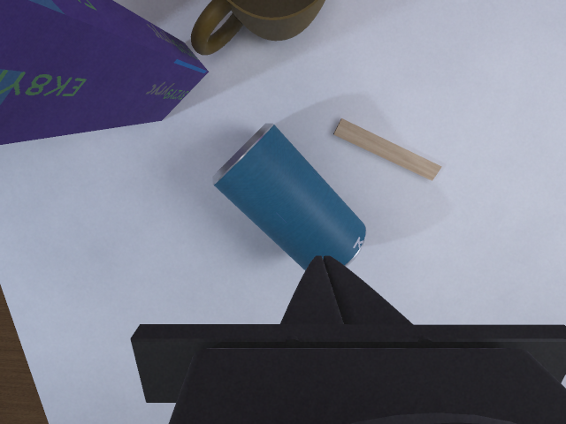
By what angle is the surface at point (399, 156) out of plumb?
90°

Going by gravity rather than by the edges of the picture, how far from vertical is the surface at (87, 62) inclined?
0°

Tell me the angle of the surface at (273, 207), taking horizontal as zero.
6°

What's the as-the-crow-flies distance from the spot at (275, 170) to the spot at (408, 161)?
130 millimetres

